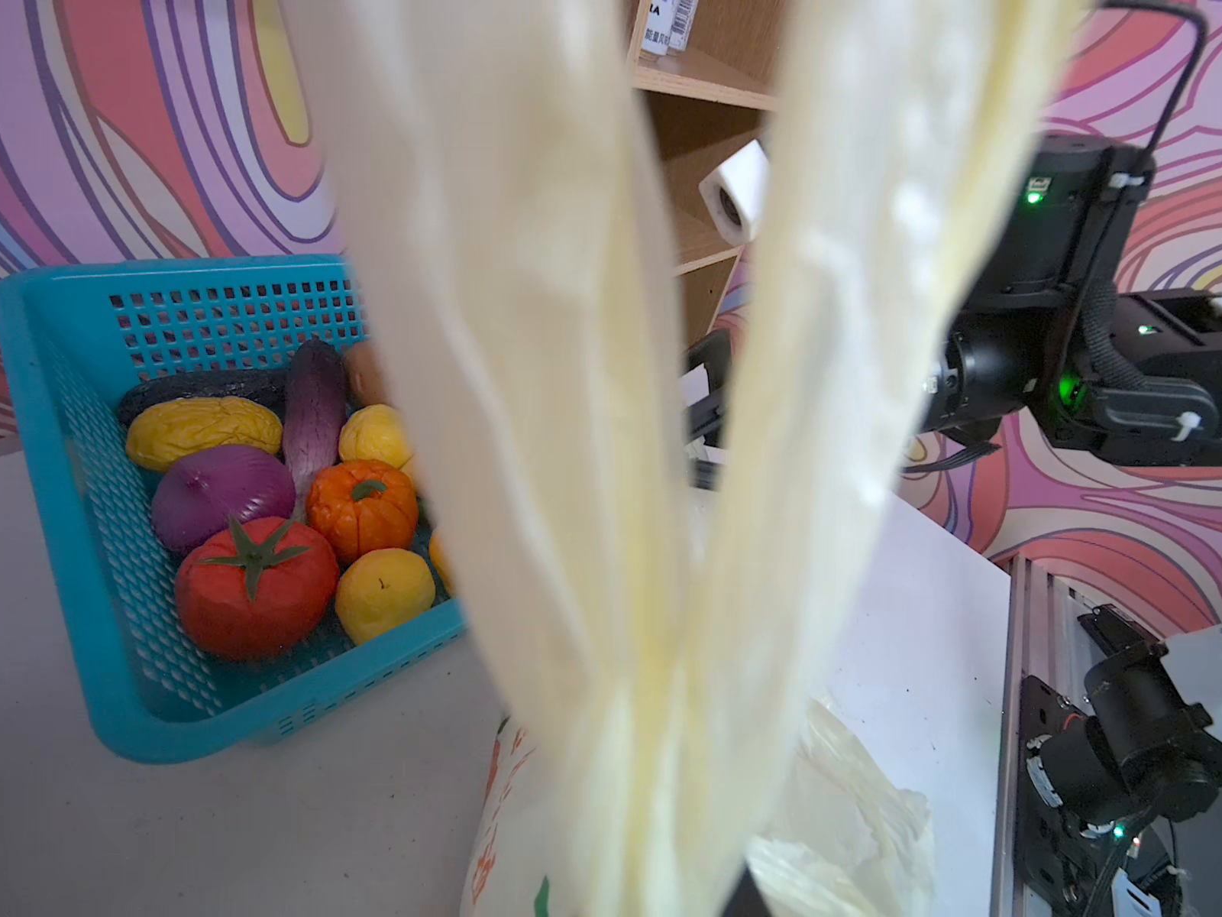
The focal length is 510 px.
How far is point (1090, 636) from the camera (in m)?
0.61
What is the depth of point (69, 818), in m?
0.25
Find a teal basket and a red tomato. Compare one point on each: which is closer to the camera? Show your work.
Teal basket: pixel (95, 326), depth ~ 35.9 cm
Red tomato: pixel (259, 581), depth ~ 29.0 cm
Depths: 29.0 < 35.9
Answer: red tomato
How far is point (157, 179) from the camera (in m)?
0.38
